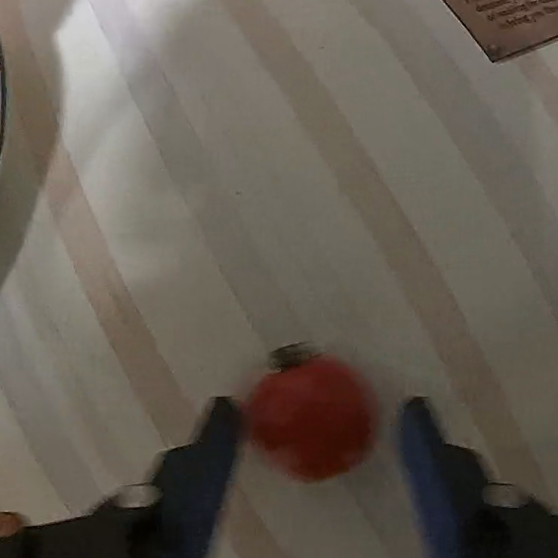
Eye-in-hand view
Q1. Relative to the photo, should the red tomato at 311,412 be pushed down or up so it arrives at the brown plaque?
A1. up

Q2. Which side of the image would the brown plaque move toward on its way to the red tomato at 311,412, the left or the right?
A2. left

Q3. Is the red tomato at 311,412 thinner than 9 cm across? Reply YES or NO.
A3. YES

